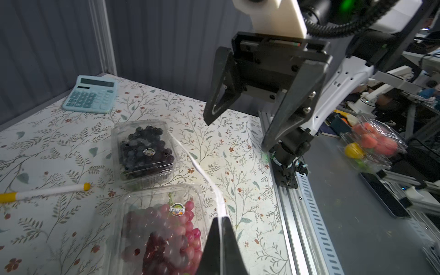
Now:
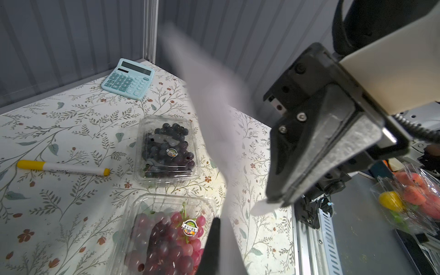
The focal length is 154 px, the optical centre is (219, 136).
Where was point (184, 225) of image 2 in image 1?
[172, 208]
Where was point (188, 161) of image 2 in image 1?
[166, 156]
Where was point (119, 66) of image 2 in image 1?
[79, 83]
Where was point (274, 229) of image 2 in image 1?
[259, 198]
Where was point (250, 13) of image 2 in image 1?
[200, 9]
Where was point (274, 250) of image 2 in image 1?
[262, 215]
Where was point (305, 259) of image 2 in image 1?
[289, 215]
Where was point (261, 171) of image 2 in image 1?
[240, 152]
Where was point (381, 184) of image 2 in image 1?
[344, 139]
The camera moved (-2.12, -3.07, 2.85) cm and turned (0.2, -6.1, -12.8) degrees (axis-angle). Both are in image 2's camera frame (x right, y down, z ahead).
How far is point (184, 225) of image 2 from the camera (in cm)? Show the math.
In image 1: (172, 208)
Lens distortion: small, but non-square pixels can throw off triangulation
Estimated depth: about 23.4 cm
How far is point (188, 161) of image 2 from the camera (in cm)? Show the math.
In image 1: (166, 156)
Lens distortion: small
Corrected for the turn = (166, 156) rotated by (-0.2, 6.1, 12.8) degrees = (181, 146)
Disparity in y = 146 - 161 = -15 px
Pixels from centre = 146 - 136 = 10 px
Depth = (focal length * move down - pixels from centre * move ahead) / disparity = (154 * (-3.07) - 10 * 2.85) / (-15) = (-472.78 - 28.5) / (-15) = -501.28 / (-15) = 33.4 cm
